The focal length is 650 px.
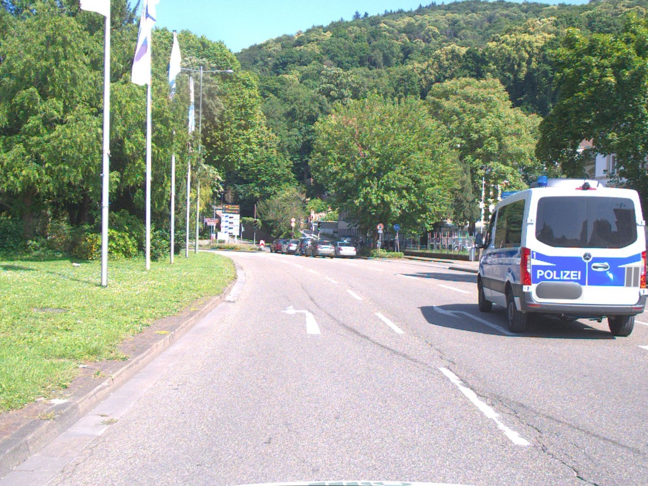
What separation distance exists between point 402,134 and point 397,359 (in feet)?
173

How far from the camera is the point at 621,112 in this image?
2151 cm

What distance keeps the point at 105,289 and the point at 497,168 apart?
6285 cm

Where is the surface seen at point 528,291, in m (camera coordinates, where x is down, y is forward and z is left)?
(0.73, 10.24, -3.20)

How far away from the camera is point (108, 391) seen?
633 centimetres

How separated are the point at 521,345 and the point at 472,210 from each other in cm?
6561

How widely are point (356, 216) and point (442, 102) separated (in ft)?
70.3

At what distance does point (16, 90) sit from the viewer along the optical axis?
79.9 feet

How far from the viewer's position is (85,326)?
30.6 ft

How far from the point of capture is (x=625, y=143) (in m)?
22.2

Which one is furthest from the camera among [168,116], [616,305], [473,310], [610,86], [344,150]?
[344,150]

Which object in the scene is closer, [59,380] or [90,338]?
[59,380]

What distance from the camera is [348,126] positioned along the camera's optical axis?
6222 centimetres

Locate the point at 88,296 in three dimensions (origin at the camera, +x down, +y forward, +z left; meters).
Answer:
(1.00, 12.93, 4.65)

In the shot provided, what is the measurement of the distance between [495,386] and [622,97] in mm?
17442

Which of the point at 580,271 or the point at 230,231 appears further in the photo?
the point at 230,231

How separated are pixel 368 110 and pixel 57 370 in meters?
55.1

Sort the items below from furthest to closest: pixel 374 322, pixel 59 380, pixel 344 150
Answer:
pixel 344 150 → pixel 374 322 → pixel 59 380

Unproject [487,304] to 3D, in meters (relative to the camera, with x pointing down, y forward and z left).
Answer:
(1.25, 13.87, -3.47)

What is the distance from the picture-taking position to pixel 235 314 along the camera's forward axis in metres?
13.3

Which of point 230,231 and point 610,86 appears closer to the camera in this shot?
point 610,86

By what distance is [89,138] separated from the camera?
2375 cm

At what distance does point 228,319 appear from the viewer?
12.6 metres
